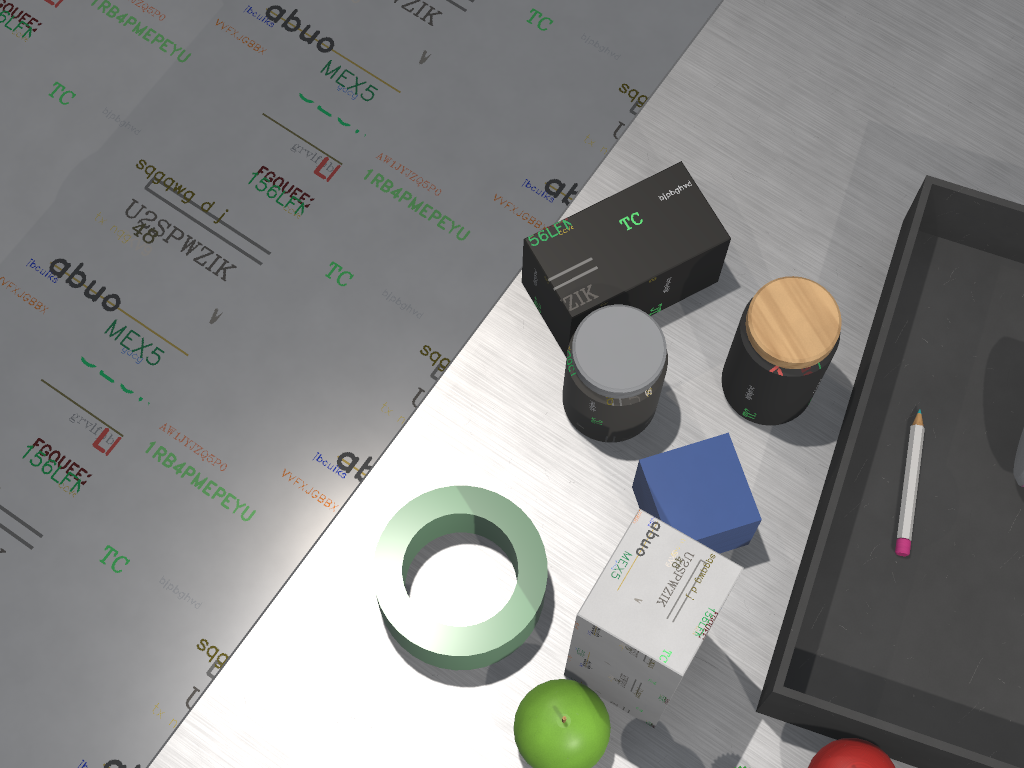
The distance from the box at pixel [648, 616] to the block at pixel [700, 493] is 6.7 inches.
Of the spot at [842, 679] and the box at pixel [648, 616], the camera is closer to the box at pixel [648, 616].
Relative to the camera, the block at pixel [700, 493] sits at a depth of 46.3 inches.
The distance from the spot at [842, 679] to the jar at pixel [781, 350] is 9.0 inches.
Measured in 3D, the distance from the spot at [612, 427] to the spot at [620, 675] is 7.4 inches.
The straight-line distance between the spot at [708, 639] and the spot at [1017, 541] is 8.8 inches.
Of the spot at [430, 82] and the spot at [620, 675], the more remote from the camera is the spot at [430, 82].
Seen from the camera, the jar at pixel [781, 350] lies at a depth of 45.0 inches.
